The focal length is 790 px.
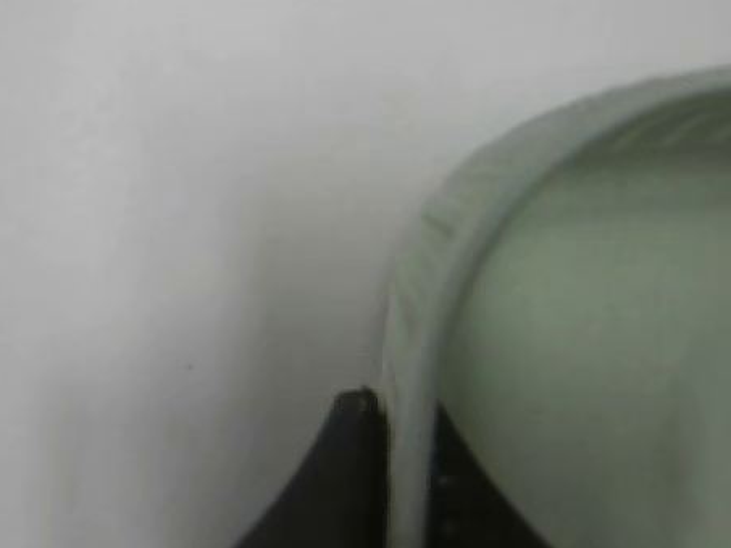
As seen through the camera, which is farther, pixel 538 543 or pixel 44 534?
pixel 44 534

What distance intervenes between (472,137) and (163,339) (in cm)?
9.1

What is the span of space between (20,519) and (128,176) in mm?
84

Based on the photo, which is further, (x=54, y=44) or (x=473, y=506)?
(x=54, y=44)

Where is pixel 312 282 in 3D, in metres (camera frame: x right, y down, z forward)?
(-0.013, 0.002, 0.196)

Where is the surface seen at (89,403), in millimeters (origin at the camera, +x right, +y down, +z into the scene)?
(-65, 31, 190)

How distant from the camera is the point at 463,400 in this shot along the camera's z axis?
16.8 cm

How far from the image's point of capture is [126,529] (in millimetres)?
195

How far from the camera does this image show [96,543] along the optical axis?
0.635 feet

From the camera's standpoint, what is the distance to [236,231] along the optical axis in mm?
193

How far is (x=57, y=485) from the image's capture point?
0.625 ft

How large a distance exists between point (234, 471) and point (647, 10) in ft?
0.520

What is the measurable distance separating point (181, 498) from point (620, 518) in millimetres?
103

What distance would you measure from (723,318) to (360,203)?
8.7cm

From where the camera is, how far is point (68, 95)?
183mm

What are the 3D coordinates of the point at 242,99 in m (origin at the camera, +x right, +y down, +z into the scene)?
(-0.030, -0.042, 0.190)

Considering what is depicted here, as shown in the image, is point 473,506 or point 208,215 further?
point 208,215

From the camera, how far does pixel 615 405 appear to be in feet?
0.565

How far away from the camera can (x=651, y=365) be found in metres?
0.172

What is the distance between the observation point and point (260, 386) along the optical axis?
0.197m

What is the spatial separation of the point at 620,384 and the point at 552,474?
24 mm
